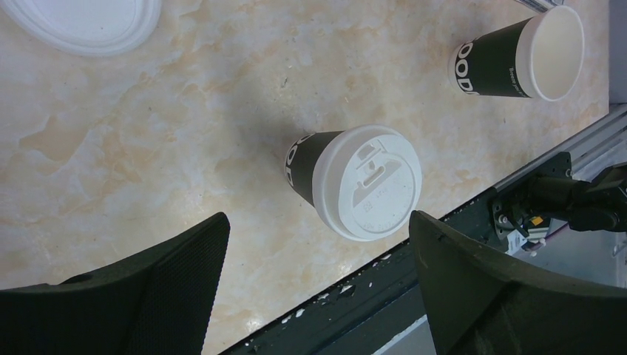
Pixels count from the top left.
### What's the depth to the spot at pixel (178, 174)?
The spot at pixel (178, 174) is at a depth of 11.0 inches.

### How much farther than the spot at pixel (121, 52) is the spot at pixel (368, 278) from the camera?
Taking the spot at pixel (121, 52) as the reference, the spot at pixel (368, 278) is farther away by 6.3 inches.

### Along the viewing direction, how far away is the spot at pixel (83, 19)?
Relative to the camera, the spot at pixel (83, 19) sits at a depth of 8.6 inches.

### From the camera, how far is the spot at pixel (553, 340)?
The z-distance from the camera to the spot at pixel (553, 340) is 2.3 inches.

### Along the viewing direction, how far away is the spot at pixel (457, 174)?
From where the picture was taken, the spot at pixel (457, 174) is about 17.1 inches away.

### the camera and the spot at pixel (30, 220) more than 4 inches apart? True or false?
True.

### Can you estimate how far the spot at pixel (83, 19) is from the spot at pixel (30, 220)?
The spot at pixel (30, 220) and the spot at pixel (83, 19) sit about 6.0 inches from each other.

